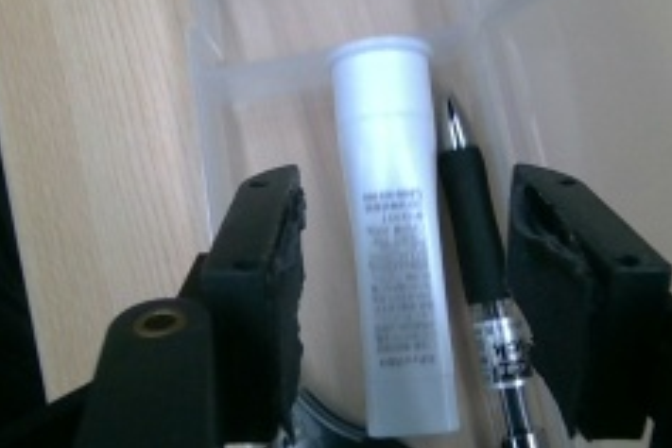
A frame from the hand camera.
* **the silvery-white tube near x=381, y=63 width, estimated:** 19mm
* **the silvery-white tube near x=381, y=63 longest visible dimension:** 90mm
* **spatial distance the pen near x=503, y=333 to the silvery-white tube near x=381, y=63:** 69mm
